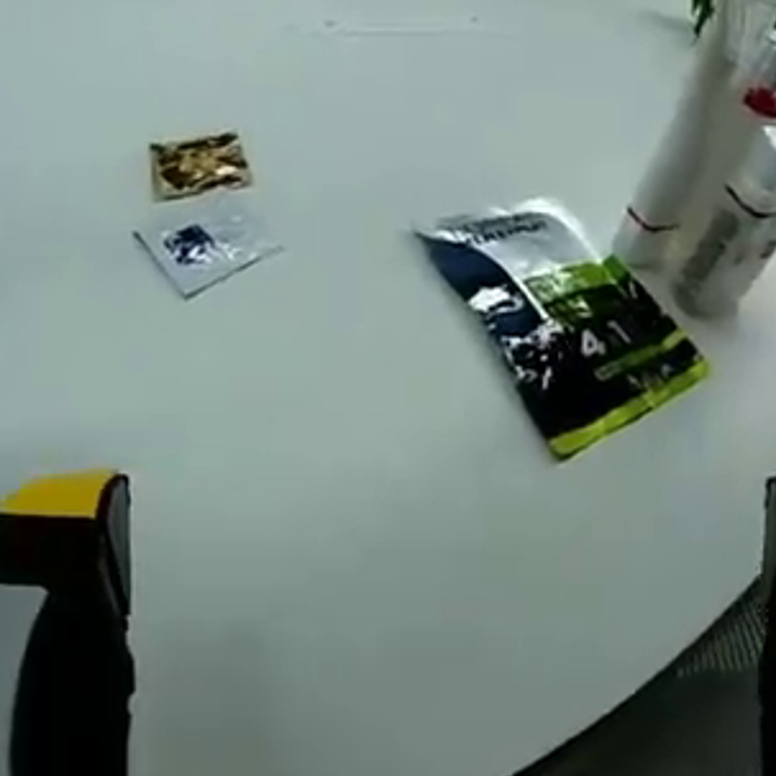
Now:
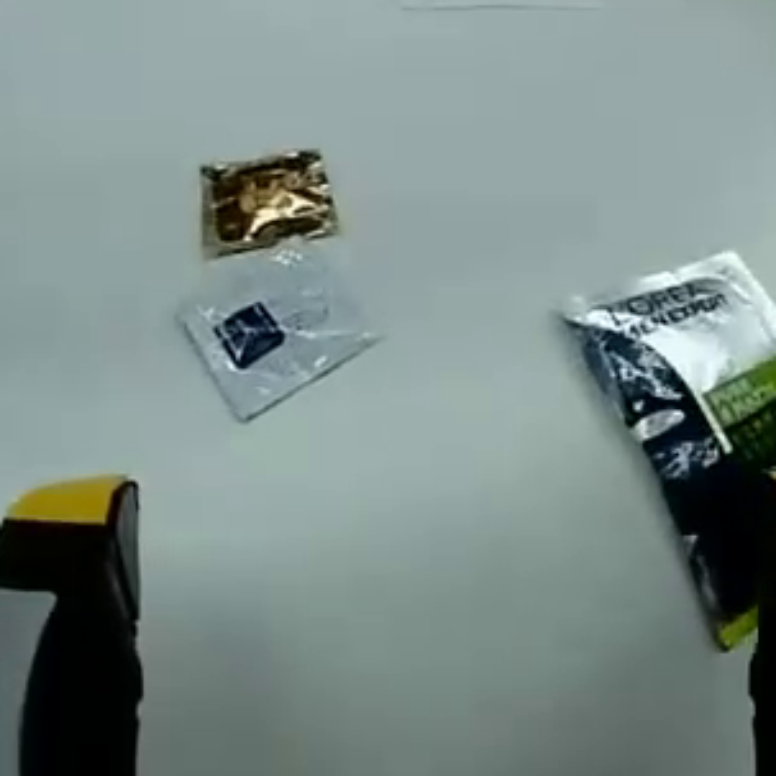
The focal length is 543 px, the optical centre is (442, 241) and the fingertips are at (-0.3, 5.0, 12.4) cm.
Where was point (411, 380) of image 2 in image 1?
[305, 271]
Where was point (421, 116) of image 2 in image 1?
[315, 110]
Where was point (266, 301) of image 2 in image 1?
[201, 224]
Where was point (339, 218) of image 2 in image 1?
[253, 176]
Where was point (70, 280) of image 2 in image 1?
[49, 218]
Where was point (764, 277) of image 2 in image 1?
[580, 212]
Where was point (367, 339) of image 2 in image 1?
[275, 248]
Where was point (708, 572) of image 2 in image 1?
[533, 396]
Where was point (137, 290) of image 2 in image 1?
[99, 223]
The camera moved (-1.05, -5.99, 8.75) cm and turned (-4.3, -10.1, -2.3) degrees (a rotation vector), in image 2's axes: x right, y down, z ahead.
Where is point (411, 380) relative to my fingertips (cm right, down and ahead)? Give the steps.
Match in image 1: (305, 271)
Lens distortion: small
Without the rotation = (305, 271) rotated by (4.3, 10.1, 2.3) degrees = (403, 226)
Disparity in y = 226 - 380 = -154 px
Pixels from centre = 226 - 241 = -15 px
Depth = (focal length * move down - pixels from centre * move ahead) / disparity = (543 * (-5.99) - (-15) * 8.75) / (-154) = (-3252.57 - (-131.25)) / (-154) = -3121.32 / (-154) = 20.3 cm
Right of the camera = (x - centre x) * depth / focal length = (411 - 442) * 20.3 / 543 = -1.2 cm
Down from the camera = (y - centre y) * depth / focal length = (380 - 241) * 20.3 / 543 = 5.2 cm
From the fingertips = (right, down, depth) - fingertips = (-1.2, 5.2, 20.3) - (-0.3, 5.0, 12.4) = (-0.9, 0.2, 7.9) cm
If I closed now, would that point be between the fingertips? no
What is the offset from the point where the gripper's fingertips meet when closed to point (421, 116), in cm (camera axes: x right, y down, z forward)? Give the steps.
Match in image 1: (315, 110)
Lens distortion: too large to triangulate
Depth by eye ~ 31.9 cm
Right of the camera ~ -1.3 cm
Down from the camera ~ -7.5 cm
From the fingertips = (right, down, depth) - fingertips = (-1.3, -7.5, 31.9) - (-0.3, 5.0, 12.4) = (-1.0, -12.5, 19.5) cm
If I closed now, would that point be between the fingertips? no
